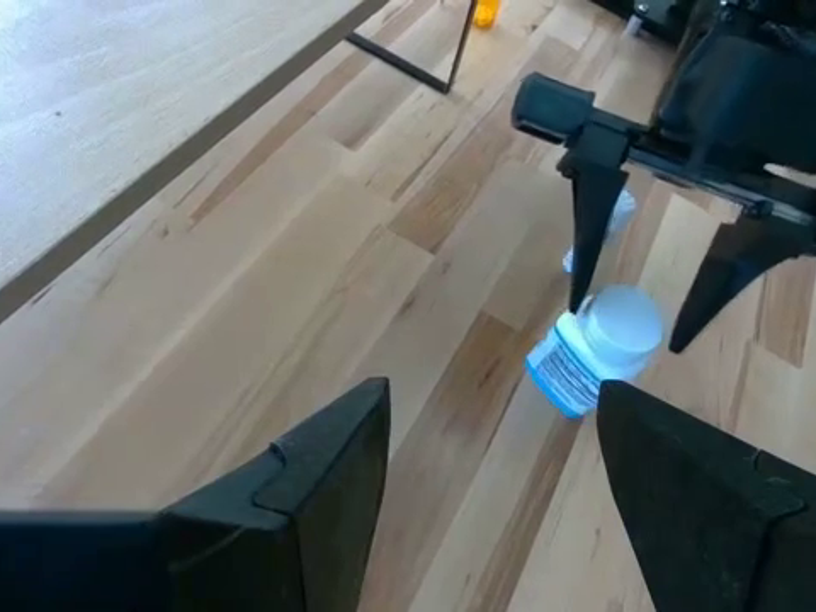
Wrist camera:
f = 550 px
Input: Is the width of the white cap at (x=617, y=317) above 2 cm?
Output: yes
Input: Estimate the distance between the camera and the white cap at (x=617, y=317). Tell me briefly.
Output: Close to 28.0 cm.
